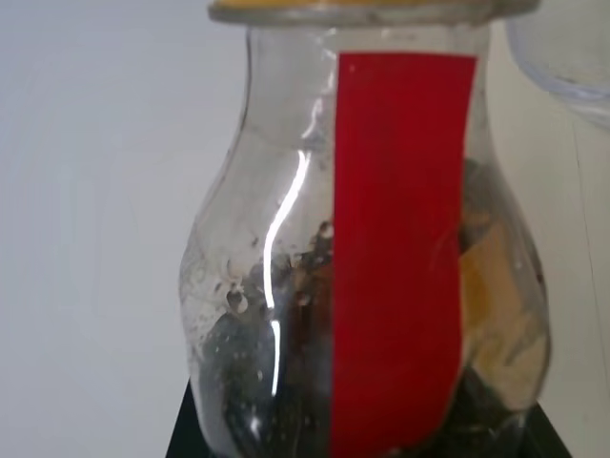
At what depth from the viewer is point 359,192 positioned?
0.461 ft

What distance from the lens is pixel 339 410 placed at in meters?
0.057

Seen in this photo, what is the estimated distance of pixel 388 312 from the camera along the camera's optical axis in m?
0.094

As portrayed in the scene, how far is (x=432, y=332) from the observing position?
0.092m

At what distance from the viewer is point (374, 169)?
14.4 cm

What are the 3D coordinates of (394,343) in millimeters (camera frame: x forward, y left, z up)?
(75, -18, -22)

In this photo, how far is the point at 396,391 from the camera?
58 mm

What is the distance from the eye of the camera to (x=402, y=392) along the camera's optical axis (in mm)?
58

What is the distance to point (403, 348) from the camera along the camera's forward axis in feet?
0.236

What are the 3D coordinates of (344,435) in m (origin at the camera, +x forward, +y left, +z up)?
(0.055, -0.006, -0.030)

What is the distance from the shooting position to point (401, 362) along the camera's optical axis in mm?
66

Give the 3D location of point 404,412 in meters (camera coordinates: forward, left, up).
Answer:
(0.056, -0.015, -0.027)
